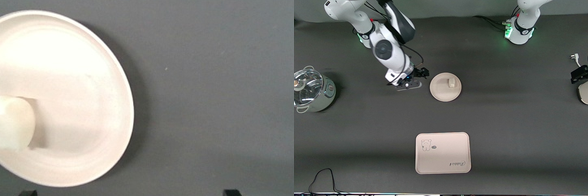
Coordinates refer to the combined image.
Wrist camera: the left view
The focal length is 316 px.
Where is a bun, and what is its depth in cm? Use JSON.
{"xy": [11, 122], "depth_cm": 34.7}
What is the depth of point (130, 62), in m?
0.338
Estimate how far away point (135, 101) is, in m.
0.350
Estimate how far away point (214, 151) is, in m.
0.350
